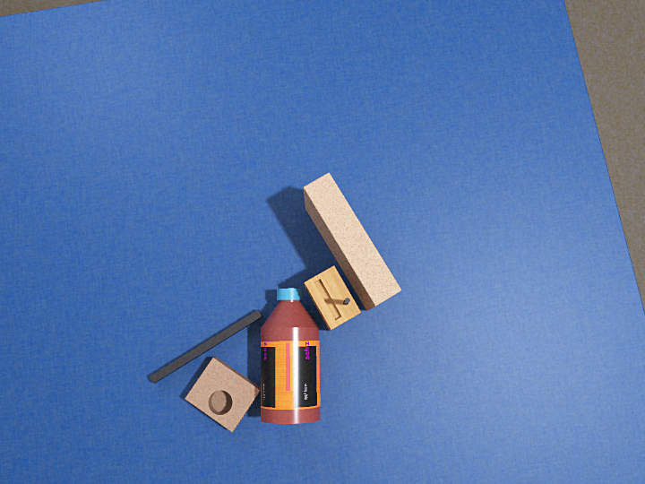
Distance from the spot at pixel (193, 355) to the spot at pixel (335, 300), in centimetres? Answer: 19.0 centimeters
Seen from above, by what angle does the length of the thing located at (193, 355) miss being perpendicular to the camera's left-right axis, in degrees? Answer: 56°
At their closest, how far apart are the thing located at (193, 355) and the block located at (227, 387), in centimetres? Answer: 1.2 centimeters
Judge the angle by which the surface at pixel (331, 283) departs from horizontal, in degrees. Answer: 0°
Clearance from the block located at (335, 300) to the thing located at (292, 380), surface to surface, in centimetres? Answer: 0.5 centimeters
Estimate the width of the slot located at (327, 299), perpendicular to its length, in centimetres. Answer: 0.8 centimeters
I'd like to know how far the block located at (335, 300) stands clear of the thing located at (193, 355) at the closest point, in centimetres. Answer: 6.2 centimeters
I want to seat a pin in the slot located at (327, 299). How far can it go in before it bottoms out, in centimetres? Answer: 0.7 centimeters
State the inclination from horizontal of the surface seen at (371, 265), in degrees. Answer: 0°
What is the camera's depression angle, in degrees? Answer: 81°
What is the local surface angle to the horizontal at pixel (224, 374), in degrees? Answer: 1°
